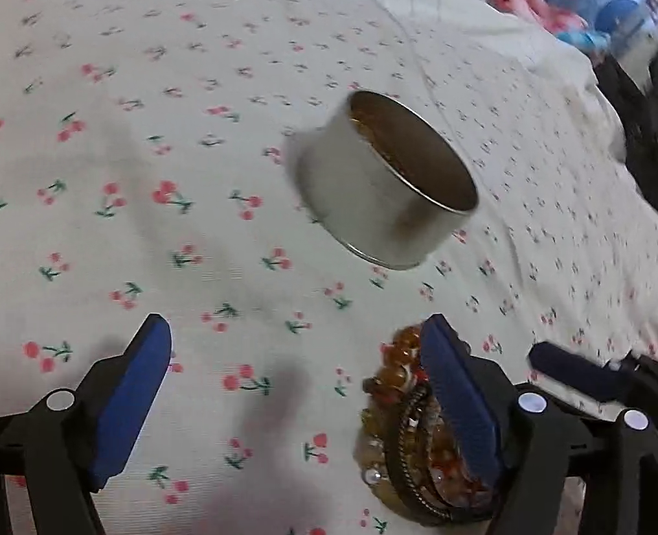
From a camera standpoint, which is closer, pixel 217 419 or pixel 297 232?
pixel 217 419

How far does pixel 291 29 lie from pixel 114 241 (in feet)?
0.862

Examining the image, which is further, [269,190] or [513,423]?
[269,190]

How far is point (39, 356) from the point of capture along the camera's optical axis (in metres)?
0.111

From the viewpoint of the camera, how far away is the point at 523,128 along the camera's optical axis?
0.444 metres

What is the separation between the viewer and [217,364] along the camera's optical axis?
14.8 cm

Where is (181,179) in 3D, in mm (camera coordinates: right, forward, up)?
(-67, 170, 39)

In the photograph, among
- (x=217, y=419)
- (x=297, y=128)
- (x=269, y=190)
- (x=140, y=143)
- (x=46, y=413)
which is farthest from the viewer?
(x=297, y=128)

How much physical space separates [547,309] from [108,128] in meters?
0.307

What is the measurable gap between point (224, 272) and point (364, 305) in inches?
2.72

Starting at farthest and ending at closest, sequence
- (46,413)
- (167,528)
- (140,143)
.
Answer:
(140,143)
(167,528)
(46,413)

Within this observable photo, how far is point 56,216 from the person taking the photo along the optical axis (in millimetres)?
138

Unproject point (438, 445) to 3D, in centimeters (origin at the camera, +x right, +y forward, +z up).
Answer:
(4.7, 15.2, -7.6)

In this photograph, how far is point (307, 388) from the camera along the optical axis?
161mm

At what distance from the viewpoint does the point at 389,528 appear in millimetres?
137

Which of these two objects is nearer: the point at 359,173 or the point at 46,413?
the point at 46,413

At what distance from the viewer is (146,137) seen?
170 mm

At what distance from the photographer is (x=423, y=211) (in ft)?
0.602

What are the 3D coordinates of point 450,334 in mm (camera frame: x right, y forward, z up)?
(34, 108, -19)

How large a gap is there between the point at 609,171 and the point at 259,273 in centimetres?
72.4

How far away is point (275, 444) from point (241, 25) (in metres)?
0.289

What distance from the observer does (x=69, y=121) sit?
152 mm

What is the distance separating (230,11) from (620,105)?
103.3cm
